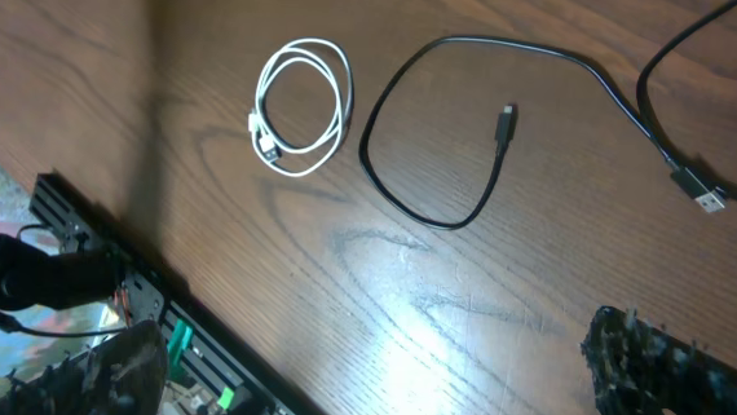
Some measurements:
[INFO] camera-to-pixel (305, 325) distance (centimeters): 41.5
[INFO] pixel (137, 189) range from camera (centimeters): 51.2
[INFO] depth of pixel (245, 229) (centimeters): 44.1
[INFO] pixel (287, 263) camera range (centimeters): 41.9
[INFO] estimated depth of pixel (150, 151) (centimeters): 49.7
